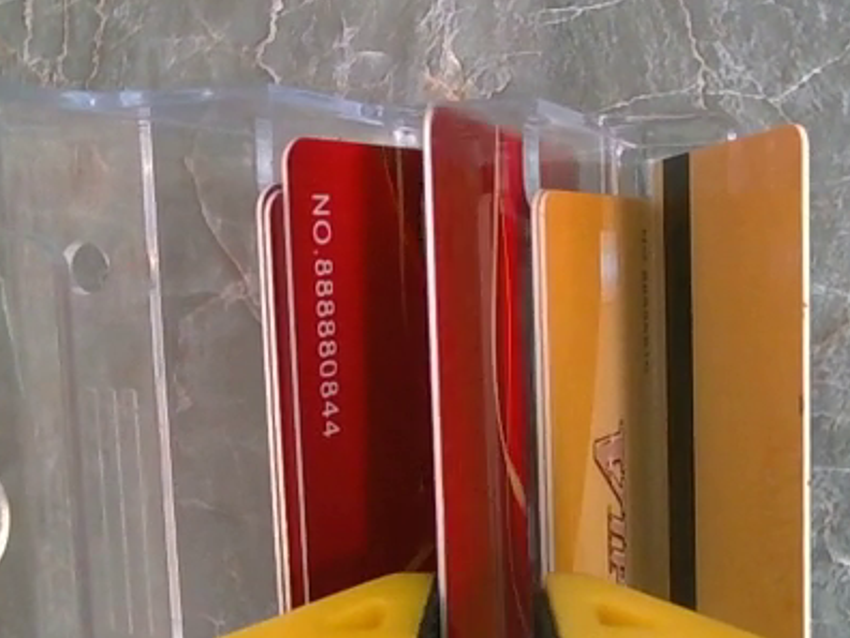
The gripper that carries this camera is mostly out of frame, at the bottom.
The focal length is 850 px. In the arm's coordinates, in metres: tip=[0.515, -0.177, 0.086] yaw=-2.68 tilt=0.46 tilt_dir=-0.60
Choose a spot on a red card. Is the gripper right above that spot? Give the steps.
Red card: at (484, 404)
Spot straight below the gripper: (487, 611)
Error right in the picture ≈ 0.000 m
Error up in the picture ≈ 0.023 m
Picture right, in the arm's axes = (cos(yaw), sin(yaw)) = (cos(-2.68), sin(-2.68)) = (-0.895, -0.445)
Picture up, in the arm's axes = (-sin(yaw), cos(yaw)) = (0.445, -0.895)
Move = error right × picture right + error up × picture up = 0.000 × (-0.895, -0.445) + 0.023 × (0.445, -0.895) = (0.010, -0.021) m
Target = tip + move = (0.515, -0.177) + (0.010, -0.021) = (0.525, -0.198) m
Distance to move = √(0.010² + (-0.021)²) = 0.023 m
Lined up (within 0.02 m)? 0.023 ≥ 0.02, so no
